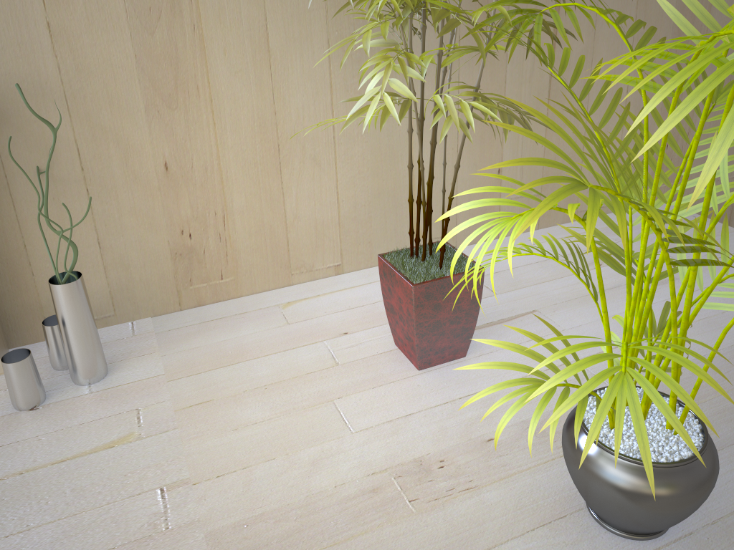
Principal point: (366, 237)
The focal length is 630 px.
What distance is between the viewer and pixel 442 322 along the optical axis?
157 centimetres

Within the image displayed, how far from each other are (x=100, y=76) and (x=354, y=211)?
0.85 meters

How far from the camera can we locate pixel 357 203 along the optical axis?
6.85 ft

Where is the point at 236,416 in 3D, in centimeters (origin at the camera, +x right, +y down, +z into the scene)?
(-31, 42, 149)

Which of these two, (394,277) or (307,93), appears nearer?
(394,277)

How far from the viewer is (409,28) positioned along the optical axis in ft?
4.62

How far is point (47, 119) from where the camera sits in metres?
1.63

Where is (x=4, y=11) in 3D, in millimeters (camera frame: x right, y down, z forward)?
(-866, -539, 1517)

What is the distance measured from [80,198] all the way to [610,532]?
4.92ft

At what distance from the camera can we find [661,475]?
102 cm

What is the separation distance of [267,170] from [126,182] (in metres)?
0.40

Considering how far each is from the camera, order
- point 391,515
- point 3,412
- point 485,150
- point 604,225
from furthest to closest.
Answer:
point 604,225 > point 485,150 > point 3,412 > point 391,515

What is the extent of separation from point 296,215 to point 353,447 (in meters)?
0.85

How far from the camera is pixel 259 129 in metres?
1.87

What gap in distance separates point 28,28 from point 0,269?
0.64 meters

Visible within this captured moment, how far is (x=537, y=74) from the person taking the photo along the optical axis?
7.20 ft

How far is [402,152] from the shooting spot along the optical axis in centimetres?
209

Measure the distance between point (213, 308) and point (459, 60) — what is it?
1.11 meters

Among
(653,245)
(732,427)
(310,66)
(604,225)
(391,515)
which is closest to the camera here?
(653,245)

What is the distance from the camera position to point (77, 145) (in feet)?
5.53

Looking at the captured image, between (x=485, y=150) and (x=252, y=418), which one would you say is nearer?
(x=252, y=418)

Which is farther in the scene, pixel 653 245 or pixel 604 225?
pixel 604 225

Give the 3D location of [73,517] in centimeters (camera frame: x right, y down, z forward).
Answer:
(-57, 54, 123)
